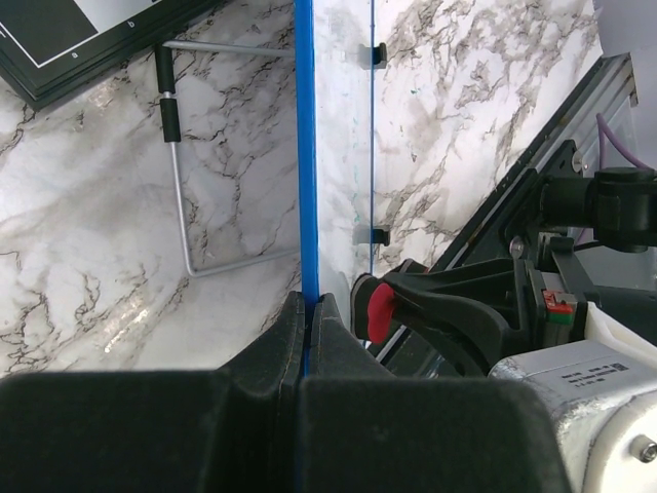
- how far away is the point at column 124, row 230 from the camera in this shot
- Approximately 25.0 centimetres.
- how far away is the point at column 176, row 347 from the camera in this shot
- Approximately 27.8 centimetres.
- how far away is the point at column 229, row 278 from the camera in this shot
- Approximately 29.4 centimetres.
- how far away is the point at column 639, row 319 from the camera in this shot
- Approximately 15.9 centimetres.
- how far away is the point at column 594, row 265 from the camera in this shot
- Approximately 65.2 centimetres.
